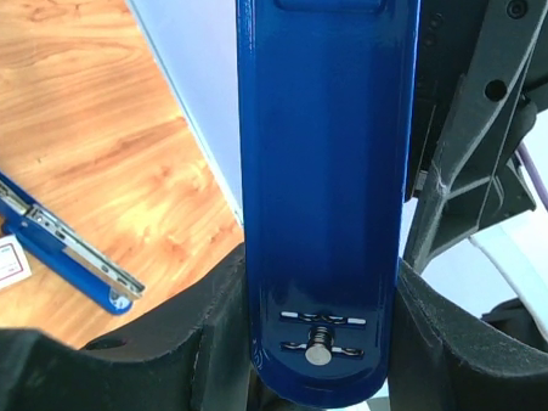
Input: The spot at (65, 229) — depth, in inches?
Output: 18.2 inches, roughly.
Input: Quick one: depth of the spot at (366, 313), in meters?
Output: About 0.112 meters.
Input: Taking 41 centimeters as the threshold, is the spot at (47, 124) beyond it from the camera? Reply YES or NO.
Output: YES
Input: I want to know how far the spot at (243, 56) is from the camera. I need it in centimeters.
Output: The depth is 9.7 centimeters.
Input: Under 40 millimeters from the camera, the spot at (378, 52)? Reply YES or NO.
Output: NO
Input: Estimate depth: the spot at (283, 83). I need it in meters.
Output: About 0.097 meters.
